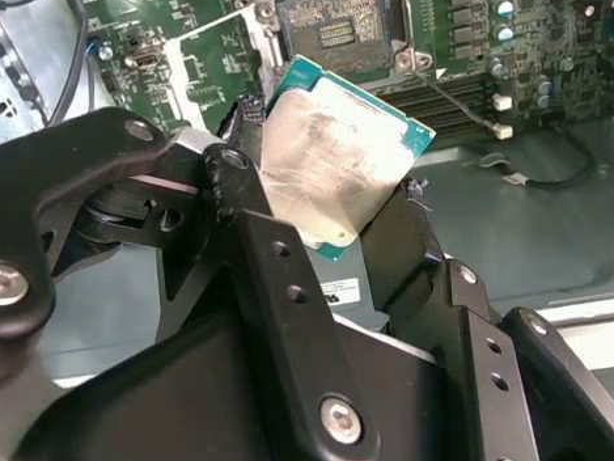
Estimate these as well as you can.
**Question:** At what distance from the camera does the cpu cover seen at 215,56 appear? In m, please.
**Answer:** Around 0.299 m.

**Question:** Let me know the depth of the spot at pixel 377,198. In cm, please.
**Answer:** Around 15.0 cm.

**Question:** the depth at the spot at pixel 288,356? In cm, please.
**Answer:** Around 6.8 cm.

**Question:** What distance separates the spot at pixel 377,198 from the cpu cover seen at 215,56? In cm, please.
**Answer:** Around 19.1 cm.

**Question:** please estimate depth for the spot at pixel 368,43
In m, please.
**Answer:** Around 0.292 m.

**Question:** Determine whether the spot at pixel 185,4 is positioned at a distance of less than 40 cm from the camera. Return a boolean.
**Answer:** True

